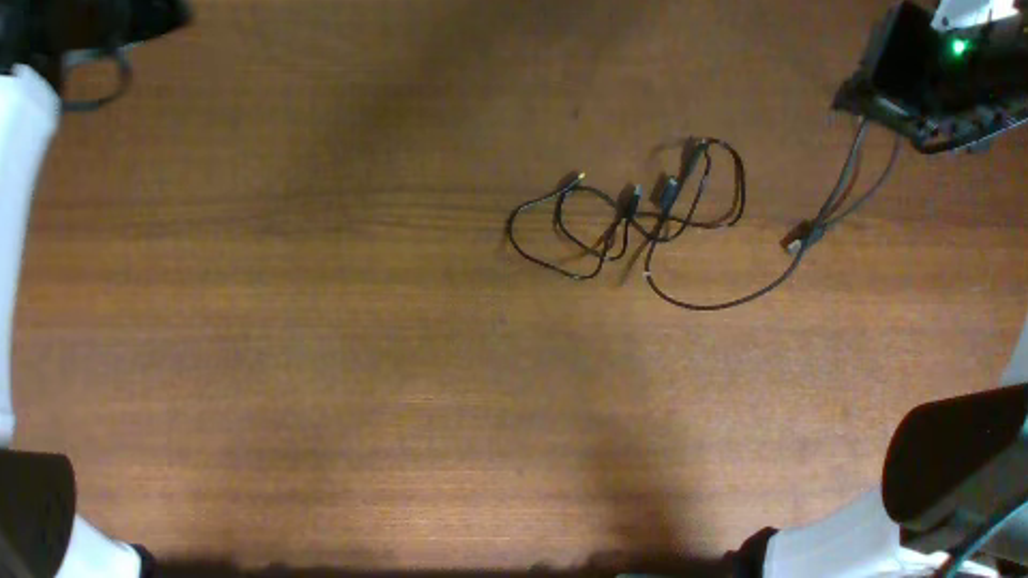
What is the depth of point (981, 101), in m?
0.60
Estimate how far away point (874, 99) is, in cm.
64.4
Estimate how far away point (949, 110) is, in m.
0.62
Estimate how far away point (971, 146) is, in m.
0.65
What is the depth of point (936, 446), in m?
0.47
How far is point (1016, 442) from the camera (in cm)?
41.2
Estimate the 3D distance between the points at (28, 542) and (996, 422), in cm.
43.6
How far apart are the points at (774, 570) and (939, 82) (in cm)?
34.0
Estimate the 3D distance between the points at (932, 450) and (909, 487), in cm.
2.5
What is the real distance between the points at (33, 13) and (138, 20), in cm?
17.2
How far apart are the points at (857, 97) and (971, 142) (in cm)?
8.1
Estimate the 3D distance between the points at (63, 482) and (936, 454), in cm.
42.8
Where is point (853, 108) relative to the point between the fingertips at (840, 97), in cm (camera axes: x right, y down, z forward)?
-0.9, 1.1, -3.8
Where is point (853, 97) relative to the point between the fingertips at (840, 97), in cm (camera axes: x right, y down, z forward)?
-3.3, 0.9, -8.8
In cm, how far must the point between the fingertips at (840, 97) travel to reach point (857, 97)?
9.7
